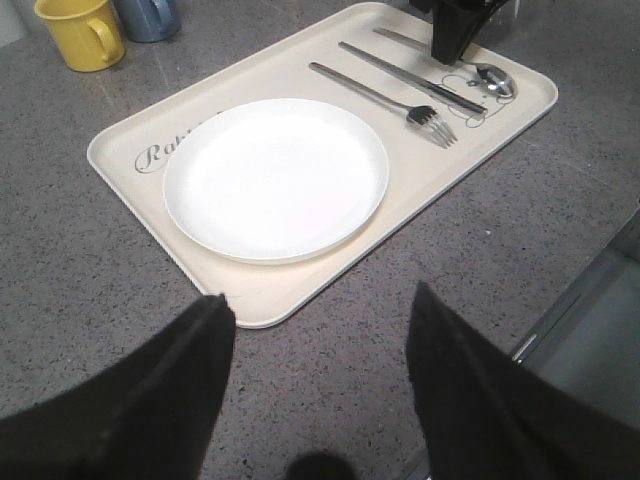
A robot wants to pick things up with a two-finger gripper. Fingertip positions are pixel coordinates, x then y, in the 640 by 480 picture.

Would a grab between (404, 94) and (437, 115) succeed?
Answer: No

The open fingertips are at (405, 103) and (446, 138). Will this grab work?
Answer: Yes

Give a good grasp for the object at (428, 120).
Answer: [[405, 109], [439, 133]]

